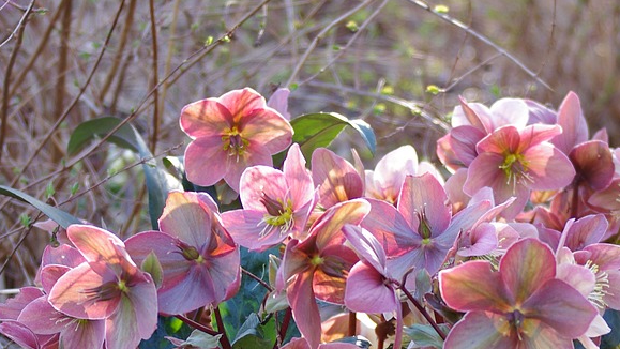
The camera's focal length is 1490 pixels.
<question>For this image, determine the depth of pixel (64, 324). Tell me briefly.</question>
<answer>It's about 75.1 centimeters away.</answer>
<question>Which is further into the scene, the pink hellebore flower at (512, 317) or pixel (603, 177)? Tell me briefly.</question>
<answer>Pixel (603, 177) is further away.</answer>
<question>What's the camera's distance to pixel (261, 108)? Tell me briefly.</question>
<answer>It's about 81.2 centimeters away.</answer>
<question>what is distance of pixel (266, 201) to the camera
Tell me briefly.</question>
<answer>It's 76.7 centimeters away.</answer>
<question>Please determine how far apart pixel (64, 324) and the pink hellebore flower at (512, 317) are. Tell me briefly.</question>
<answer>Close to 22.5 centimeters.</answer>
